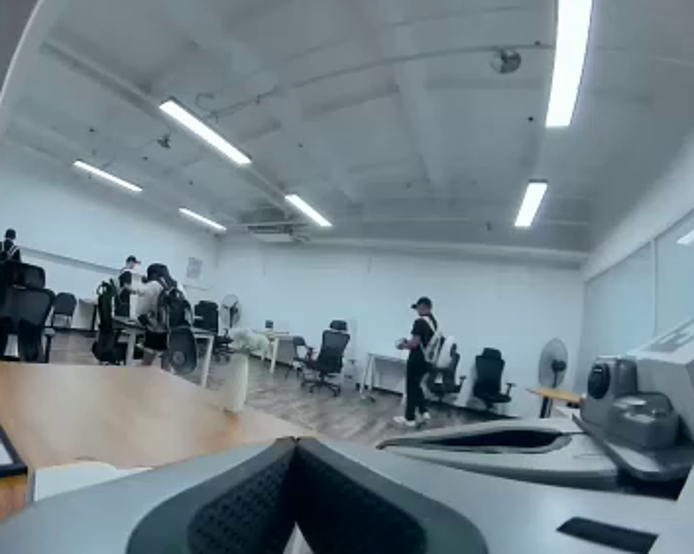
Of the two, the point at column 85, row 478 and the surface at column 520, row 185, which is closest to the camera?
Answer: the point at column 85, row 478
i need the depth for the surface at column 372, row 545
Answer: 0.07 meters
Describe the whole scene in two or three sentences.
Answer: A wide, distorted view shows a large white room with long ceiling lights, desks, dark office chairs and standing fans. Several people, some wearing caps and carrying gear on their backs, are standing around the room. A wooden tabletop and grey equipment fill the foreground.
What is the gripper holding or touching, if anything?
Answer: Nothing that can be clearly seen
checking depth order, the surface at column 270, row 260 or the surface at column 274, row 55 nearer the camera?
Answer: the surface at column 274, row 55
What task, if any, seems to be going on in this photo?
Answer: No clear task can be made out; people are just standing around an office-like room.
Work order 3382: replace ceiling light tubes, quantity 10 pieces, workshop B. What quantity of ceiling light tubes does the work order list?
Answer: The work order lists 10 pieces.
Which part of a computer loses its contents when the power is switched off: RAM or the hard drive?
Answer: RAM
